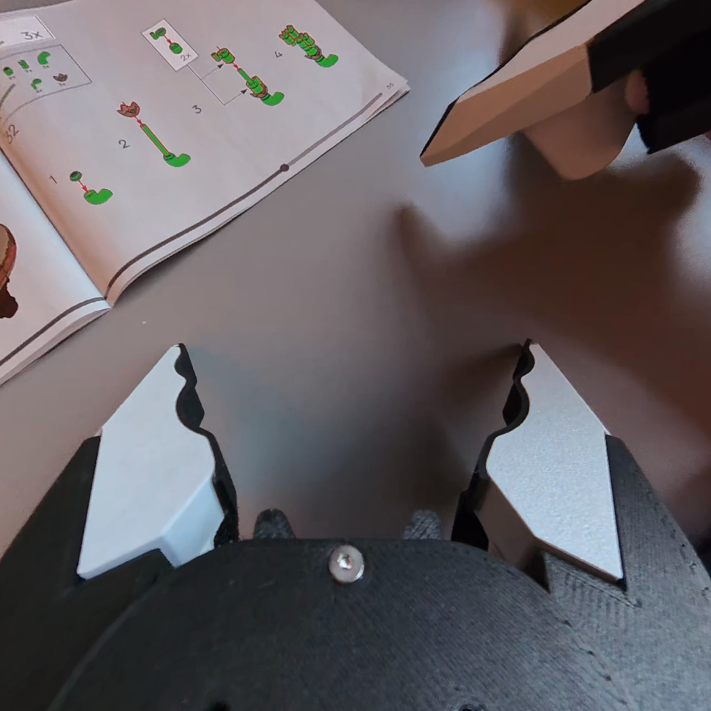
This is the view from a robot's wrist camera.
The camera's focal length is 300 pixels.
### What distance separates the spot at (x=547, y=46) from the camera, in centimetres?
9.7 centimetres

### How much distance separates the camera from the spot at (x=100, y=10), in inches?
6.9 inches

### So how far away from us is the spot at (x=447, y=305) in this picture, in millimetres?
144 millimetres

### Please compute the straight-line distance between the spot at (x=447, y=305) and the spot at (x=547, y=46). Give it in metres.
0.091 metres

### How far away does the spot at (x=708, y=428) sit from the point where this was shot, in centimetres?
13.2 centimetres

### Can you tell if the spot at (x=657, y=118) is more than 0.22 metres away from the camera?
no

